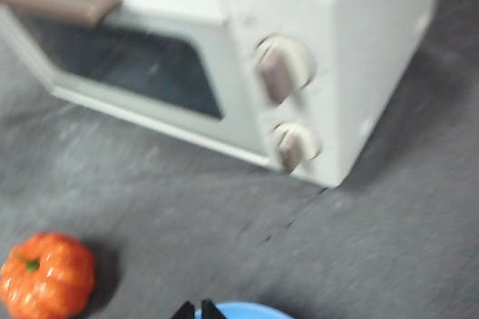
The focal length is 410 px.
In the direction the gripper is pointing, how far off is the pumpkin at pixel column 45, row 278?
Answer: Estimated 19.5 cm.
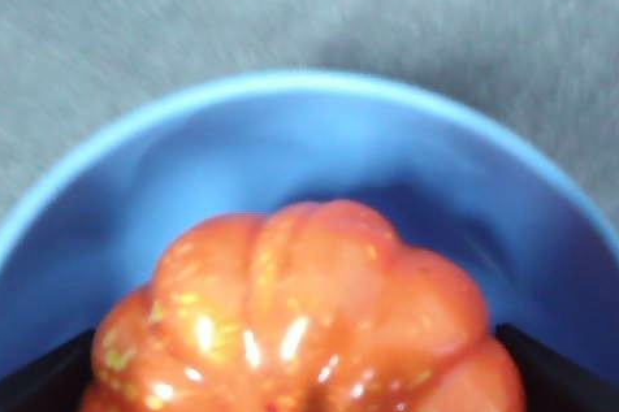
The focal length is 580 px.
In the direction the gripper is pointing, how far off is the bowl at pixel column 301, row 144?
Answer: Estimated 2.6 cm.
